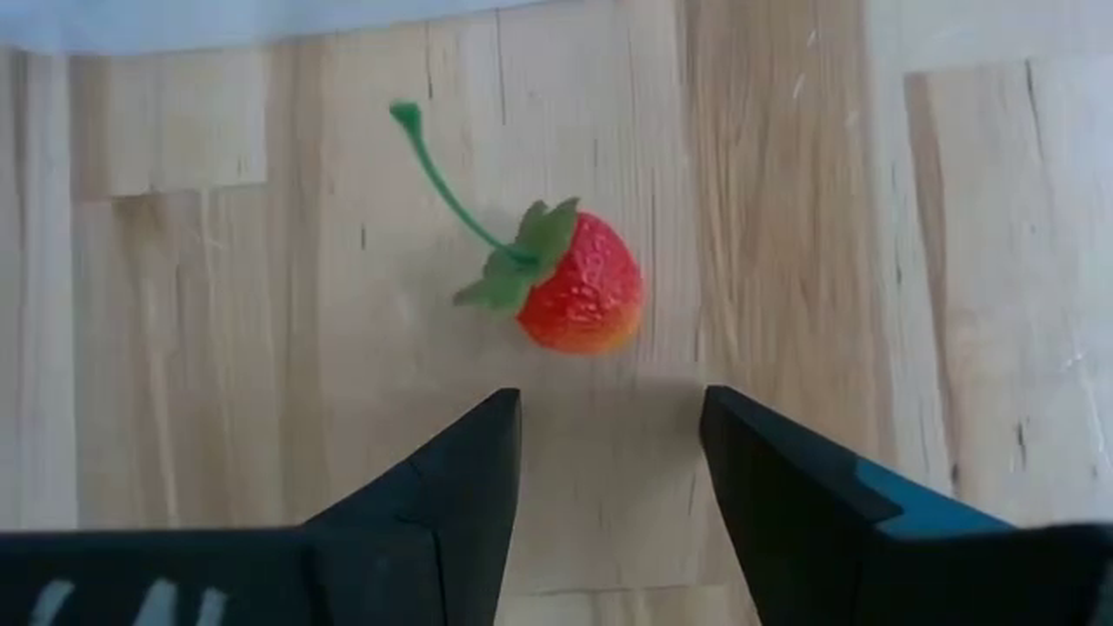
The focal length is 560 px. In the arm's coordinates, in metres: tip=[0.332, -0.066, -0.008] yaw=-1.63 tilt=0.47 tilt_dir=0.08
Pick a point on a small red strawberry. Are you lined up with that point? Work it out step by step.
Small red strawberry: pixel (578, 284)
Spot straight below the gripper: (619, 413)
Offset right in the picture ≈ -0.007 m
Offset up in the picture ≈ 0.024 m
Picture right, in the arm's axes = (cos(yaw), sin(yaw)) = (cos(-1.63), sin(-1.63)) = (-0.059, -0.998)
Picture up, in the arm's axes = (-sin(yaw), cos(yaw)) = (0.998, -0.059)
Move = offset right × picture right + offset up × picture up = -0.007 × (-0.059, -0.998) + 0.024 × (0.998, -0.059) = (0.024, 0.006) m
Target = tip + move = (0.332, -0.066) + (0.024, 0.006) = (0.356, -0.060) m
Length of the move = √(0.024² + 0.006²) = 0.025 m
Lined up (within 0.02 m)? 0.025 ≥ 0.02, so no
